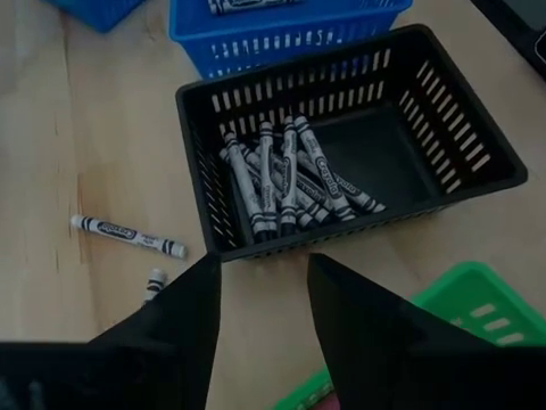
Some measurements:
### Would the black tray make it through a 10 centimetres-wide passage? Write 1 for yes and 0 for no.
0

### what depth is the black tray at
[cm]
25.1

